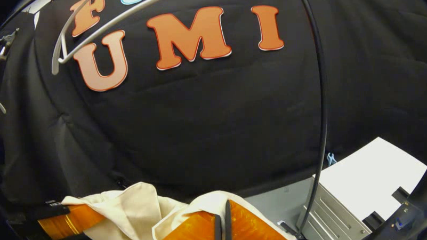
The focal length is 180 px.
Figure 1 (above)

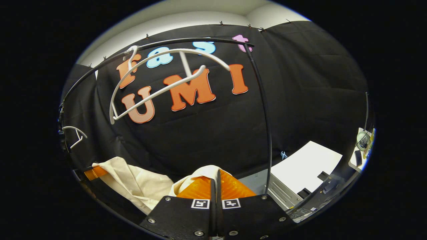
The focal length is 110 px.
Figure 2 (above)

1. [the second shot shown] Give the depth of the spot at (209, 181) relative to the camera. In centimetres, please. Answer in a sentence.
The estimated depth of the spot at (209, 181) from the camera is 10.6 cm.
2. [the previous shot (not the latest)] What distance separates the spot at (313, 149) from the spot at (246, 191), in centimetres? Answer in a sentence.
In the real scene, the spot at (313, 149) and the spot at (246, 191) are separated by 66.1 cm, point to point.
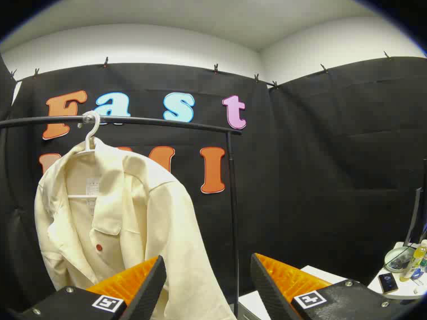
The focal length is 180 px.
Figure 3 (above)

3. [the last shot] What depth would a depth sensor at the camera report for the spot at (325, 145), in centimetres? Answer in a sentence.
Judging by eye, the spot at (325, 145) is 109.9 cm from the camera.
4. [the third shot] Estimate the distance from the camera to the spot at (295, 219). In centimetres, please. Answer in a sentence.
In camera coordinates, the spot at (295, 219) has a depth of 124.4 cm.
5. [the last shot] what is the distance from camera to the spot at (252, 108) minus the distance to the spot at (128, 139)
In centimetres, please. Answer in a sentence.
Relative to the spot at (128, 139), the spot at (252, 108) is further back by 44.3 cm.
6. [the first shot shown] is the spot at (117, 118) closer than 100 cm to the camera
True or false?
True.
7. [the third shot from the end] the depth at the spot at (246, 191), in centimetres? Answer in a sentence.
The spot at (246, 191) sits 119.5 cm from the camera.
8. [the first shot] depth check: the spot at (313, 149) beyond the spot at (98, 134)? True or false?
True.
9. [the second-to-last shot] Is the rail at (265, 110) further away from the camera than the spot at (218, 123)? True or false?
False.
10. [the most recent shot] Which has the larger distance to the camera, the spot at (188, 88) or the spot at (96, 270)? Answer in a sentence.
Depth comparison of the spot at (188, 88) and the spot at (96, 270): the farther is the spot at (188, 88).
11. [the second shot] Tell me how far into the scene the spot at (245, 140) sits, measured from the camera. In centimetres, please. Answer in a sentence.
The spot at (245, 140) is at a depth of 104.8 cm.
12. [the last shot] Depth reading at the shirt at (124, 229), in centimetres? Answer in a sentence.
From the lens, the shirt at (124, 229) is about 25.7 cm away.
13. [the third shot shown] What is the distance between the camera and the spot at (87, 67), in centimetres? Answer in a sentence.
The camera sees the spot at (87, 67) at a depth of 84.1 cm.
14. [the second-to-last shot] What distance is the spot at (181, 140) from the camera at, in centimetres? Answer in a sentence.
In camera coordinates, the spot at (181, 140) has a depth of 90.3 cm.
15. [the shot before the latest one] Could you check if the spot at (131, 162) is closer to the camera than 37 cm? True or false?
False.
